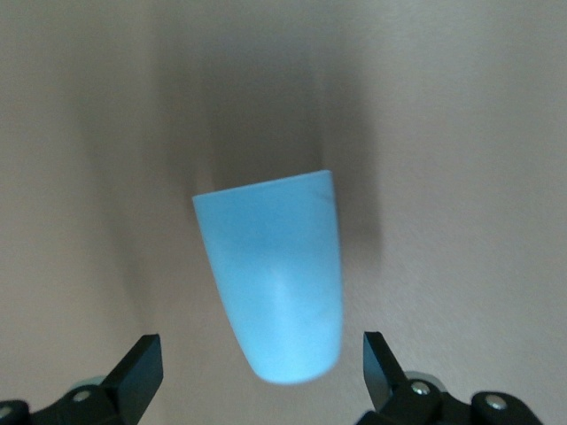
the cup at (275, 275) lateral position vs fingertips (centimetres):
right: 0.6
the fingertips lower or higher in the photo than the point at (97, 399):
higher
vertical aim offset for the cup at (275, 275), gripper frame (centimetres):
up: 3.0
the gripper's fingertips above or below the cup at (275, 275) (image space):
below
